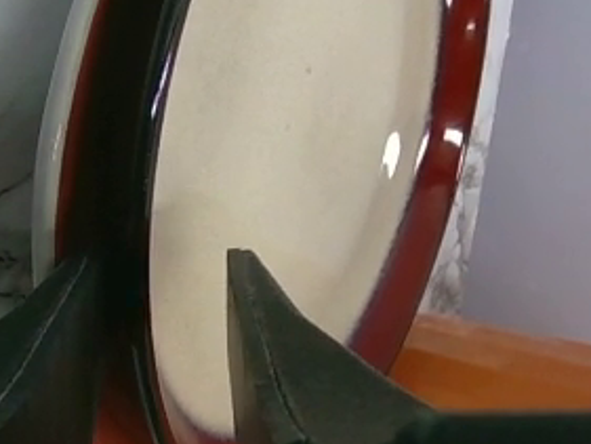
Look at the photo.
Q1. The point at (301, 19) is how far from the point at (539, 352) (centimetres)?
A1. About 16.8 centimetres

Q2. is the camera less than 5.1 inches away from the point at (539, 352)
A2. No

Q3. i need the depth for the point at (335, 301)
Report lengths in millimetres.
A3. About 273 millimetres

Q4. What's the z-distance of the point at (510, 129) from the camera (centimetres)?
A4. About 55.9 centimetres

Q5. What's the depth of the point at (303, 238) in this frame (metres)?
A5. About 0.245 metres

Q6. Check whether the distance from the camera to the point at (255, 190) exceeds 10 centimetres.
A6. Yes

